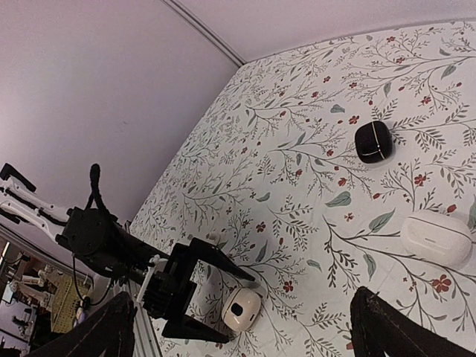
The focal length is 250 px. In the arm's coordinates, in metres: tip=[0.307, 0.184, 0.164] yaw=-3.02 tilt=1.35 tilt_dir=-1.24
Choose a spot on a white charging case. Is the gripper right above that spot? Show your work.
White charging case: at (439, 238)
Where the gripper would land: (366, 333)
Offset right in the image ≈ 0.088 m
Offset up in the image ≈ 0.044 m
Image right, in the arm's axes = (cos(yaw), sin(yaw)) = (cos(-3.02), sin(-3.02)) = (-0.993, -0.121)
Image up, in the arm's axes = (-sin(yaw), cos(yaw)) = (0.121, -0.993)
Move = offset right · image right + offset up · image up = 0.088 · (-0.993, -0.121) + 0.044 · (0.121, -0.993) = (-0.082, -0.054) m
Goal = tip + move = (0.307, 0.184) + (-0.082, -0.054) = (0.225, 0.130) m
Distance to move = √((-0.082)² + (-0.054)²) = 0.098 m
Lined up (within 0.02 m)? 0.098 ≥ 0.02, so no
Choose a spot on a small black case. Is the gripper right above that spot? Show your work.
Small black case: at (374, 144)
Where the gripper would land: (366, 333)
Offset right in the image ≈ 0.081 m
Offset up in the image ≈ 0.174 m
Image right, in the arm's axes = (cos(yaw), sin(yaw)) = (cos(-3.02), sin(-3.02)) = (-0.993, -0.121)
Image up, in the arm's axes = (-sin(yaw), cos(yaw)) = (0.121, -0.993)
Move = offset right · image right + offset up · image up = 0.081 · (-0.993, -0.121) + 0.174 · (0.121, -0.993) = (-0.059, -0.183) m
Goal = tip + move = (0.307, 0.184) + (-0.059, -0.183) = (0.248, 0.001) m
Distance to move = √((-0.059)² + (-0.183)²) = 0.192 m
Lined up (within 0.02 m)? 0.192 ≥ 0.02, so no
